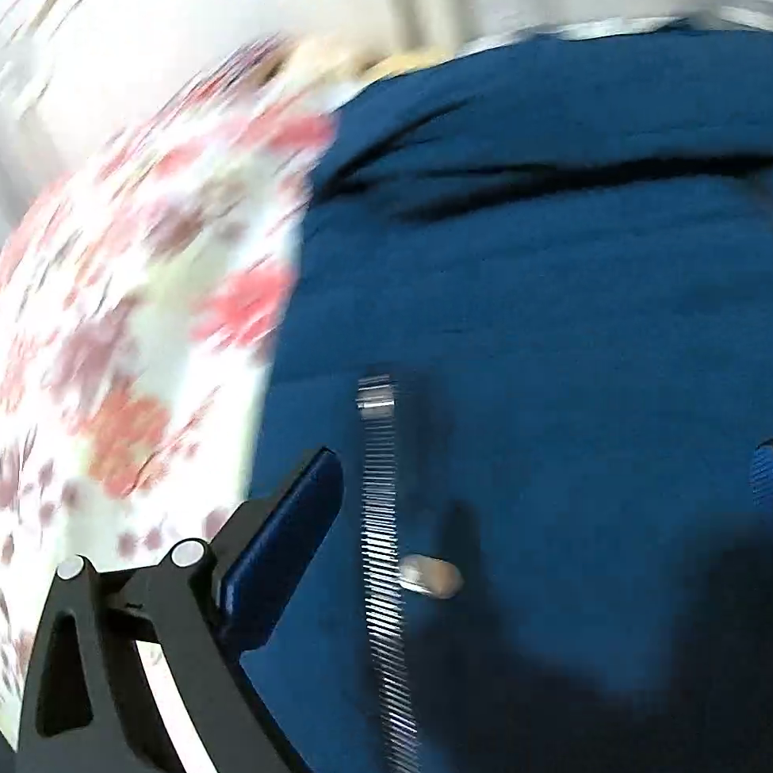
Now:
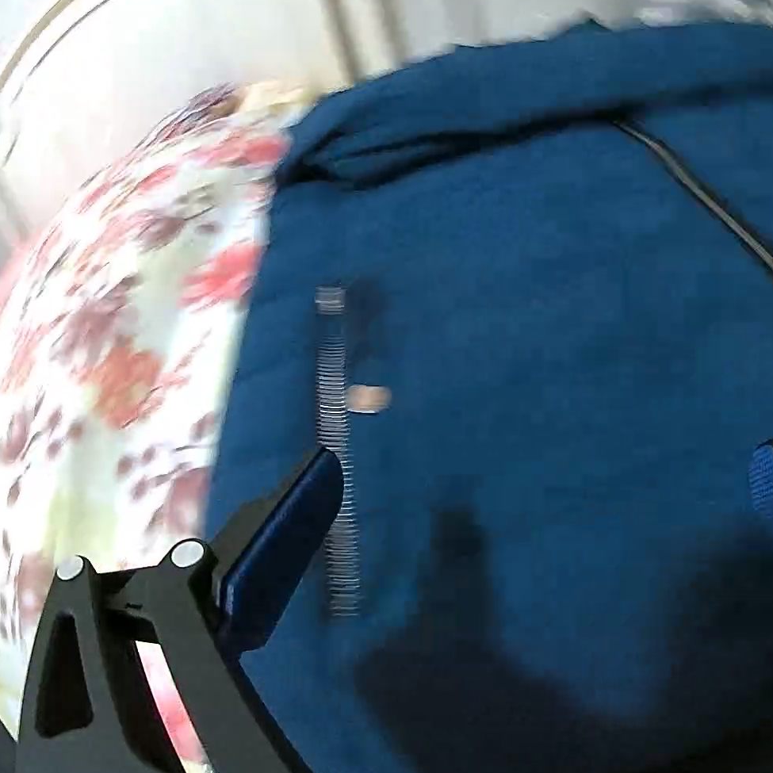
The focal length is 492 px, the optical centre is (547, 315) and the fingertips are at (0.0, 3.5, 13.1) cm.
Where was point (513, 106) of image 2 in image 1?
[600, 143]
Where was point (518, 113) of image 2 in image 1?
[605, 153]
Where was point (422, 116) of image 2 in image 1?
[491, 139]
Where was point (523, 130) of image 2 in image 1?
[610, 171]
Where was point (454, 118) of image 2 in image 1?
[528, 147]
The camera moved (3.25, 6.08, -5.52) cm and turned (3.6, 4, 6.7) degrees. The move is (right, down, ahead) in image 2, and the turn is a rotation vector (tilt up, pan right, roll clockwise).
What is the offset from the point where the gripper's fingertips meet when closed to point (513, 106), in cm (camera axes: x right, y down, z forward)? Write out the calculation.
In image 1: (600, 143)
Lens distortion: too large to triangulate
Depth by eye ≈ 31.8 cm
Right of the camera ≈ -2.4 cm
Down from the camera ≈ -14.4 cm
From the fingertips = (right, down, depth) - fingertips = (-2.4, -14.4, 31.8) - (0.0, 3.5, 13.1) = (-2.4, -17.9, 18.7) cm
Is that point where the fingertips would close? no
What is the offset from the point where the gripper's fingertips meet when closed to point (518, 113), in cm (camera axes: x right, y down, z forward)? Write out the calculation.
In image 1: (605, 153)
Lens distortion: too large to triangulate
Depth by eye ≈ 31.4 cm
Right of the camera ≈ -2.0 cm
Down from the camera ≈ -13.7 cm
From the fingertips = (right, down, depth) - fingertips = (-2.0, -13.7, 31.4) - (0.0, 3.5, 13.1) = (-2.0, -17.2, 18.3) cm
Is that point where the fingertips would close? no
